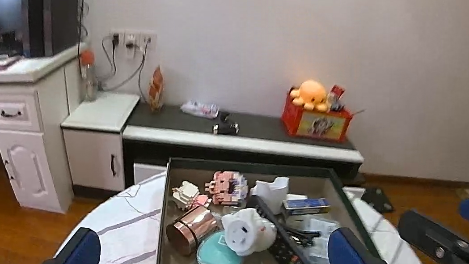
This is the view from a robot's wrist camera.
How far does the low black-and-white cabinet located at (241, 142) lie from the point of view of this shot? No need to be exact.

125 cm

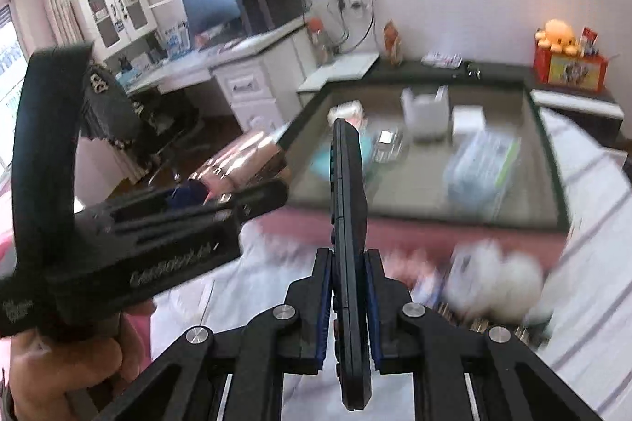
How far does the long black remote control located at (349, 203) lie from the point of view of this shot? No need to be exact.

12 cm

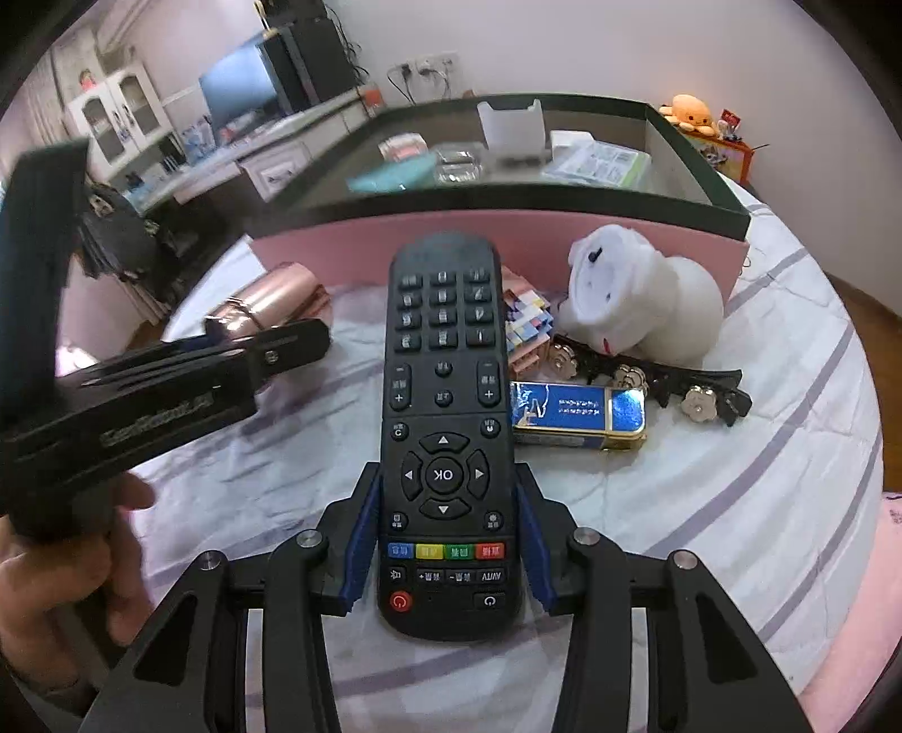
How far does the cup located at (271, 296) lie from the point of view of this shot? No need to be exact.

14 cm

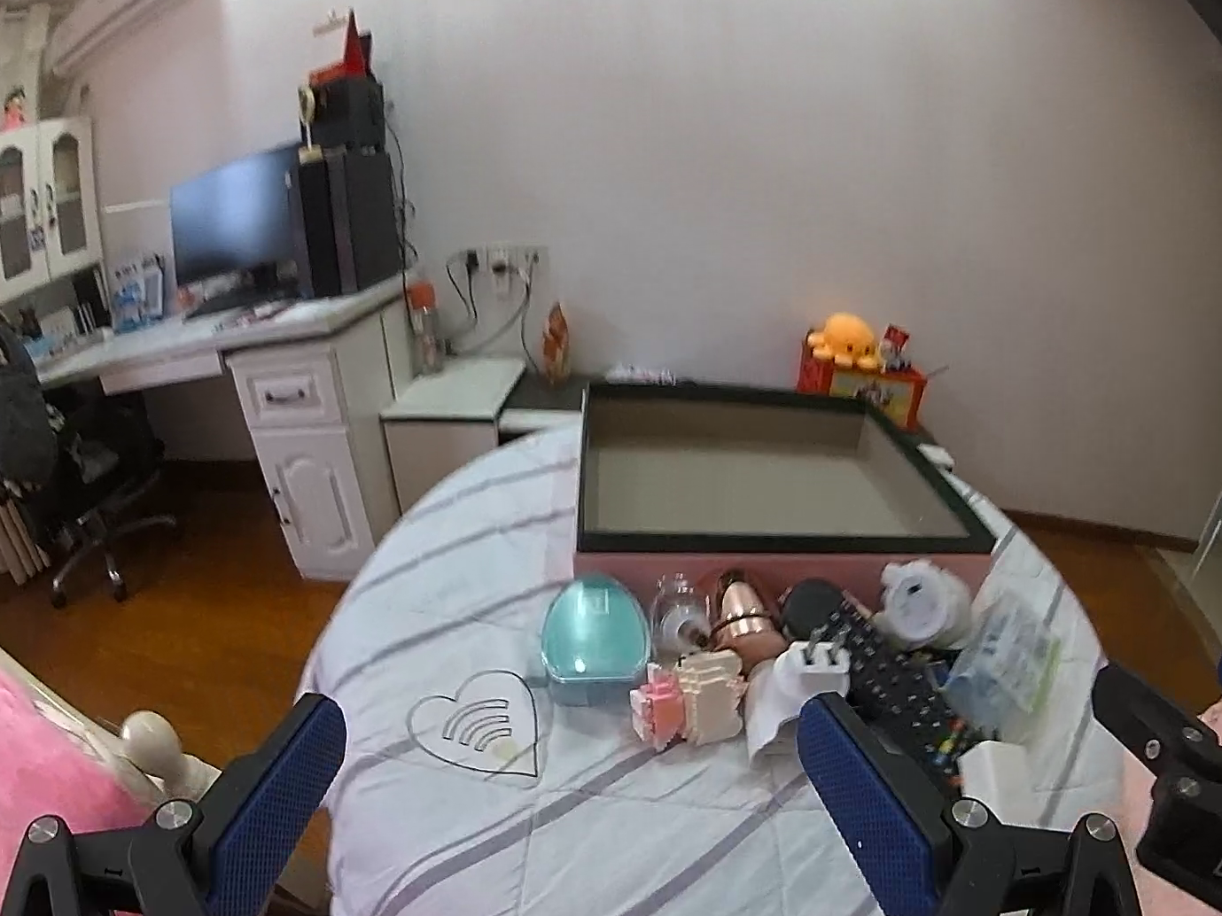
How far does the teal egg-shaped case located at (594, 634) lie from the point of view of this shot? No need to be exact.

27 cm

